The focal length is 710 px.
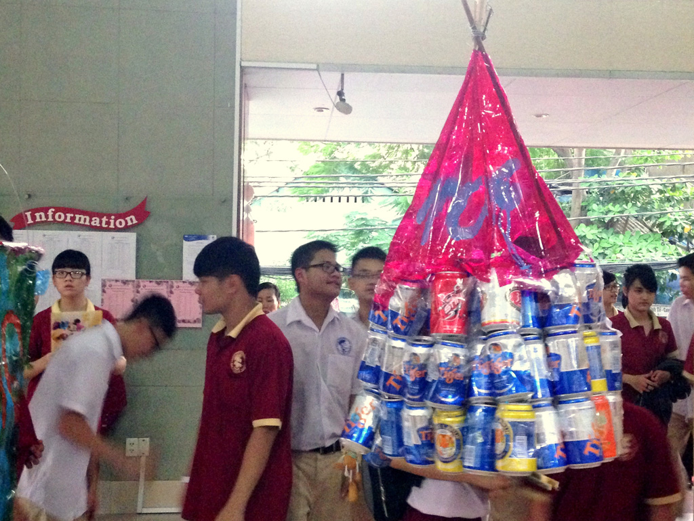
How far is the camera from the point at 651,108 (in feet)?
16.6

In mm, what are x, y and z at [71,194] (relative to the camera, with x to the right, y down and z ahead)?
(-1573, -377, 4055)

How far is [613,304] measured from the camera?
435 cm

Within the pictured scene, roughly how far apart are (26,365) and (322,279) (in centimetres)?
111

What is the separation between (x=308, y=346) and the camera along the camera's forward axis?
2.63m

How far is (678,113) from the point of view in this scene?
17.2 ft

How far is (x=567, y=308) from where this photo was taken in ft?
4.35

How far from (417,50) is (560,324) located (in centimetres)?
318

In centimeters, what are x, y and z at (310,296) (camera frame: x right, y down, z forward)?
(-14, 14, 270)

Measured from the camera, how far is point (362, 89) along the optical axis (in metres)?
4.62

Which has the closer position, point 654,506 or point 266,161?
point 654,506

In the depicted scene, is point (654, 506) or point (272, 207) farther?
point (272, 207)

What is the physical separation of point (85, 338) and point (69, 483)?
1.37 feet

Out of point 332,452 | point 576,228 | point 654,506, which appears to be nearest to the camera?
point 654,506

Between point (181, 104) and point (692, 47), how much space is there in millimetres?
3072

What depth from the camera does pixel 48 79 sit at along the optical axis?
4.05 meters

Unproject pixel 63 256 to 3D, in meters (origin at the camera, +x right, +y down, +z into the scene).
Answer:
(-1.44, -0.02, 3.61)

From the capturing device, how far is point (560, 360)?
131 centimetres

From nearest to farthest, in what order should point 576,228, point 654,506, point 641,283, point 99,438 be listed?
point 654,506 < point 99,438 < point 641,283 < point 576,228

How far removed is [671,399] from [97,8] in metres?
3.96

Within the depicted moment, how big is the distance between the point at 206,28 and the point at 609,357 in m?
3.36

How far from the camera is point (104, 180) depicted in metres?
4.08

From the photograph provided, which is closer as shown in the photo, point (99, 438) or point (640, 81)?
point (99, 438)
